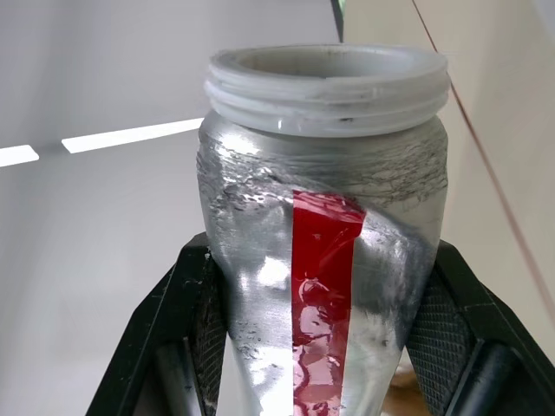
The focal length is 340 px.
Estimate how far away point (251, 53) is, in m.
0.075
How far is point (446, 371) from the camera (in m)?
0.063
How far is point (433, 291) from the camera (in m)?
0.067
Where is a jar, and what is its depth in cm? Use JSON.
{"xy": [325, 217], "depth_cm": 5.6}
